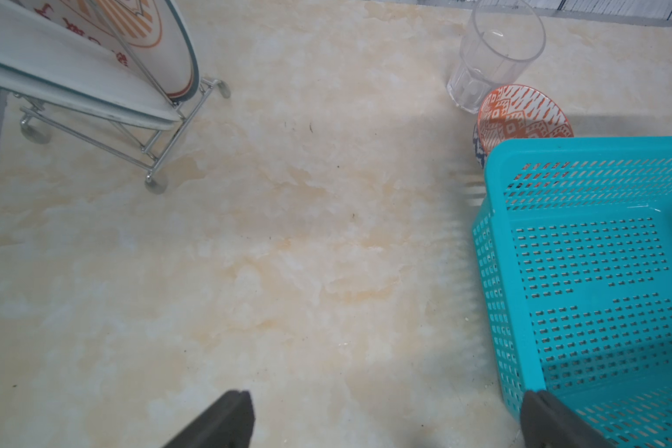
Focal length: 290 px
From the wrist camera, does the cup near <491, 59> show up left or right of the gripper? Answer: right
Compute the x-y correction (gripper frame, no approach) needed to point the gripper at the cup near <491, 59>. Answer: 12 cm to the right, then 10 cm up
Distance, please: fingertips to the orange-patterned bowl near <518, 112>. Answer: 34 cm
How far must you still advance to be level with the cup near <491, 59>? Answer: 27 cm
